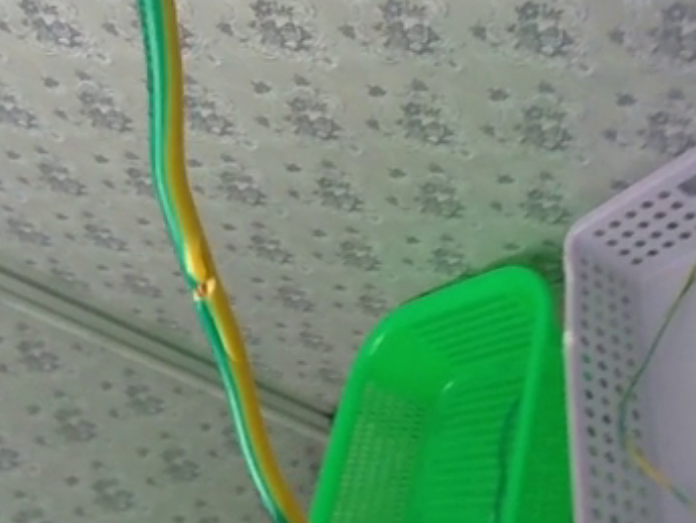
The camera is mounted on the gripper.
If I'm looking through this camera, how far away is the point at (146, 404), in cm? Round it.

91 cm

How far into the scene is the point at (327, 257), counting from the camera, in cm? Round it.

76 cm

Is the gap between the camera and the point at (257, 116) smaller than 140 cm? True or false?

True

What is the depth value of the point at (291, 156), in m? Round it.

0.65 m

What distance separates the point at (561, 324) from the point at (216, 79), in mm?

317 mm

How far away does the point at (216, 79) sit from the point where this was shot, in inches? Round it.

23 in

